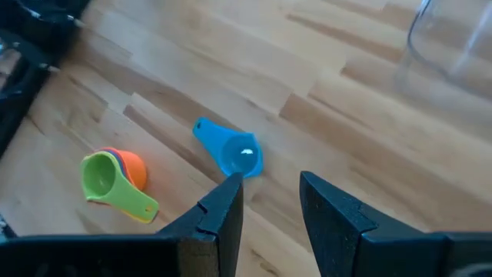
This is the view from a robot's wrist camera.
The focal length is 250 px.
- fingertip line-up move for the basket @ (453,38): 0.24 metres to the right, 0.06 metres up
- TCP lateral offset to the teal cup: 0.03 metres to the left
- the teal cup distance from viewpoint: 0.35 metres
- gripper advance needed to reach the basket: 0.23 metres
